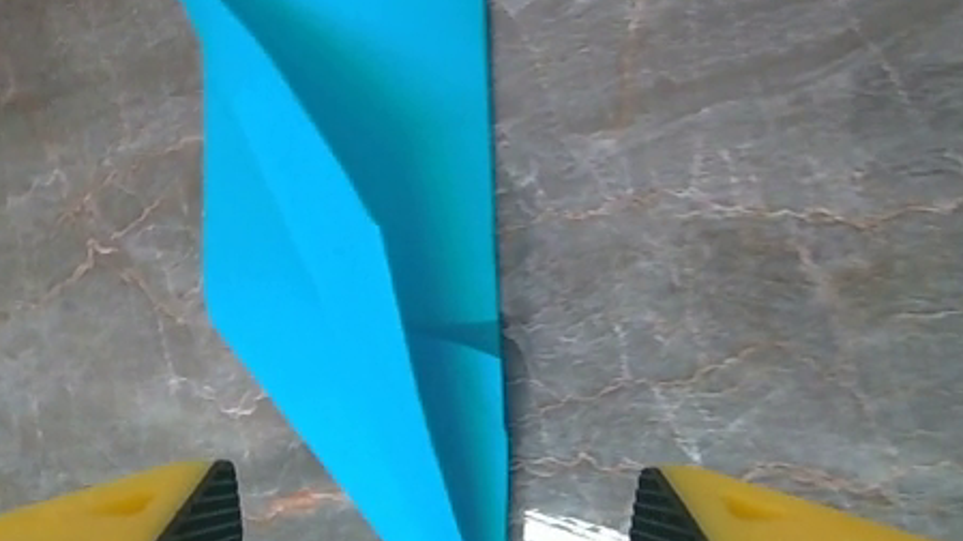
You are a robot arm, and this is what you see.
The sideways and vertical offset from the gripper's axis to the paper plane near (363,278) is 1.7 cm left and 2.9 cm down.
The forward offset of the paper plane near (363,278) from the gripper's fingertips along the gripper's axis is 9.3 cm.
